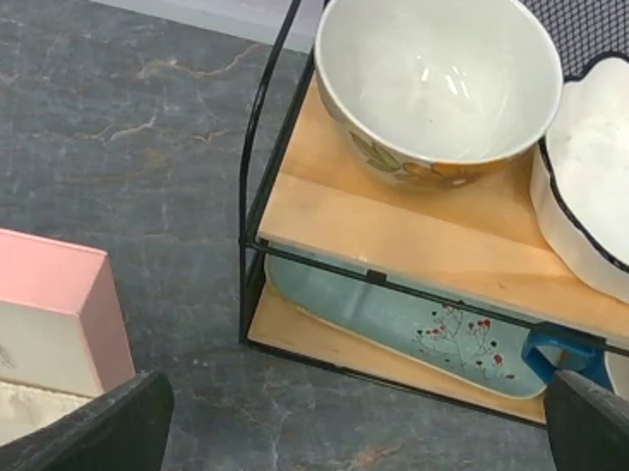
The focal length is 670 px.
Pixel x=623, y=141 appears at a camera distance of 36.9 centimetres.
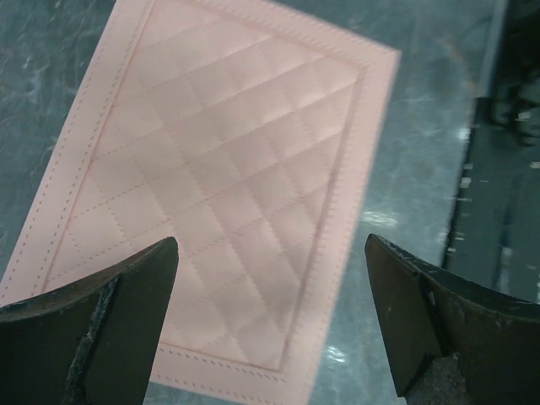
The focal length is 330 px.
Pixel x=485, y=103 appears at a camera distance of 35.8 centimetres.
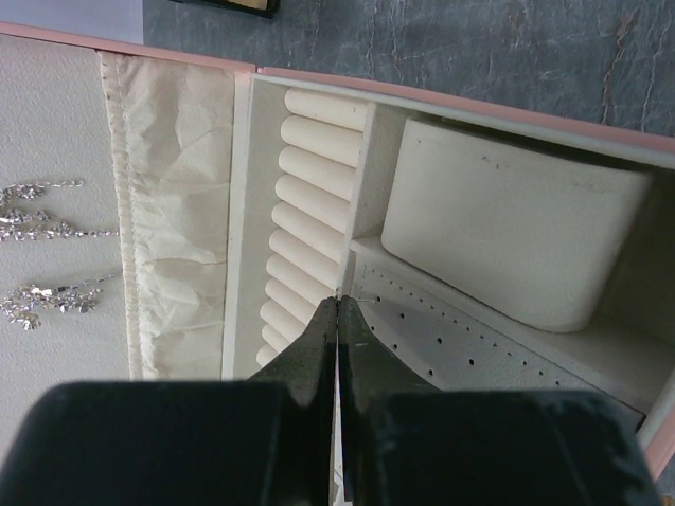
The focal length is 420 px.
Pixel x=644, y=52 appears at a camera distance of 14.0 centimetres.
